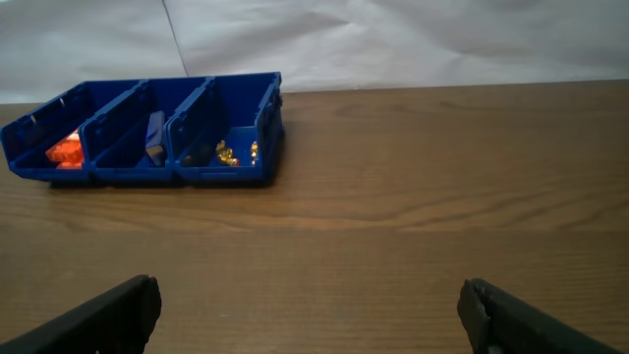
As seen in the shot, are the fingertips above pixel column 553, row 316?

Yes.

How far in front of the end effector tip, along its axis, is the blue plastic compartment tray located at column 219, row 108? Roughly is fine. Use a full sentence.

Along the gripper's pointing direction, the blue plastic compartment tray located at column 219, row 108 lies ahead of the fingertips by 37 centimetres.

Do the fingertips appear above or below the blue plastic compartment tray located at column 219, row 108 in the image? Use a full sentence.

The fingertips appear below the blue plastic compartment tray located at column 219, row 108 in the image.

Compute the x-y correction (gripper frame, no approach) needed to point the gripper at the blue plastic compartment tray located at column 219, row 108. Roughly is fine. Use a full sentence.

To center the blue plastic compartment tray located at column 219, row 108 on the tool axis, the gripper moves 14 centimetres left and 5 centimetres down.

